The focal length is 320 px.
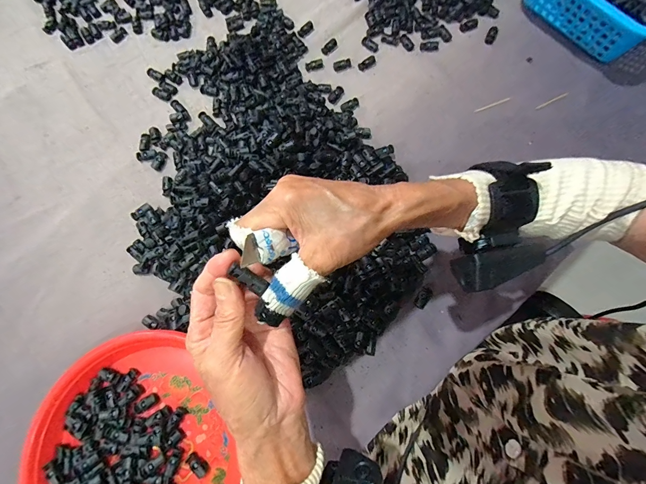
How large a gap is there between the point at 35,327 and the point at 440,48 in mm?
698

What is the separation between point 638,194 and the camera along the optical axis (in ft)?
0.773

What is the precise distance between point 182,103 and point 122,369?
38.0 cm

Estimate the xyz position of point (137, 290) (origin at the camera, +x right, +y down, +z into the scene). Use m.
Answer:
(-0.242, 0.064, 0.413)

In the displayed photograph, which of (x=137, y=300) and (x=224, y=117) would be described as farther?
(x=224, y=117)

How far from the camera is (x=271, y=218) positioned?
0.199m

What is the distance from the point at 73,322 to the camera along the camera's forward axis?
0.408 meters

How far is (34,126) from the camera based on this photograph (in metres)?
0.484

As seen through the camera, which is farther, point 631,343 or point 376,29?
point 376,29

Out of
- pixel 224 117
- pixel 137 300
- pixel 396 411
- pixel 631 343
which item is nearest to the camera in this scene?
pixel 631 343

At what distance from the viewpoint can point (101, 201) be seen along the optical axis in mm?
447

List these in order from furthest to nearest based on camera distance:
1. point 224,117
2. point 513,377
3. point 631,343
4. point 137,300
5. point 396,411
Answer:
point 224,117 > point 137,300 > point 396,411 > point 513,377 > point 631,343

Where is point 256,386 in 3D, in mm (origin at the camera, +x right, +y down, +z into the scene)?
(-41, 89, 194)

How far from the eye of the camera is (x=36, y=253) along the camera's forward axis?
431 mm

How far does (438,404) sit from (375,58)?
487 millimetres

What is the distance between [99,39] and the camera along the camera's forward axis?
0.515m

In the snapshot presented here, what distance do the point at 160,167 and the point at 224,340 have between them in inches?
13.98

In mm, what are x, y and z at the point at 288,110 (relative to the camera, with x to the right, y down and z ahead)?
(-48, -182, 438)

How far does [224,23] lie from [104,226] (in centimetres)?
37.1

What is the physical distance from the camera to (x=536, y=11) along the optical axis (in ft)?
1.649

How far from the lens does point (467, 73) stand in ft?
1.606

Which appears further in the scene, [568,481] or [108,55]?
[108,55]

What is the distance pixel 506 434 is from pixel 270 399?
0.200m
